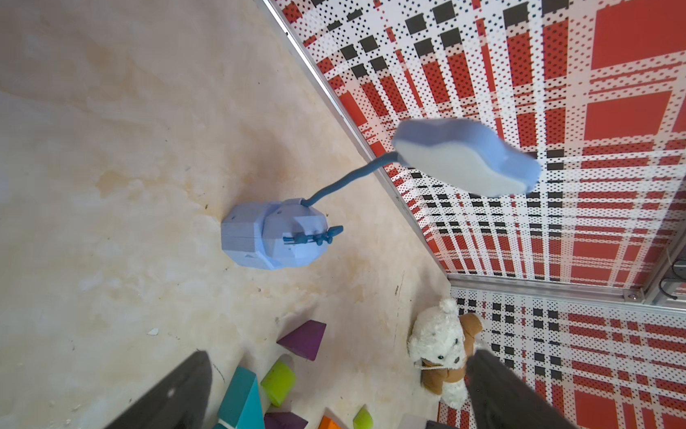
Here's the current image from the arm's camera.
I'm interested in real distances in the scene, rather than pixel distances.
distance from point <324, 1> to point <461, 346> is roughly 64.4 centimetres
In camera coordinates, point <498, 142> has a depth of 8.1 centimetres.
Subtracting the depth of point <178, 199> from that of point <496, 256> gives 53.7 centimetres.
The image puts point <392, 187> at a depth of 61.2 centimetres.
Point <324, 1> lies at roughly 34.2 centimetres from the camera.
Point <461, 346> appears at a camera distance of 60.4 centimetres.
